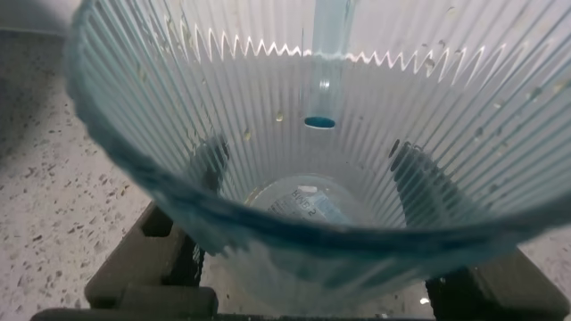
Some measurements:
Could you estimate how far the surface at column 51, row 69 is from the camera?
=> 21.6 cm
What distance is the surface at column 17, row 166 from the camera at?
=> 16.8 cm
Is the surface at column 24, row 247 more in the foreground than the surface at column 17, row 129? Return a boolean.
=> True
Please tell me the depth of the surface at column 88, row 259 as seen from the camera.
=> 14.2 cm
Taking depth into account, what's the distance between the surface at column 17, row 129 and the surface at column 88, row 259?
=> 10.9 cm
depth of the surface at column 49, row 242
=> 14.5 cm
If I'm looking through this camera, how far away is the surface at column 111, row 248?
=> 14.6 cm
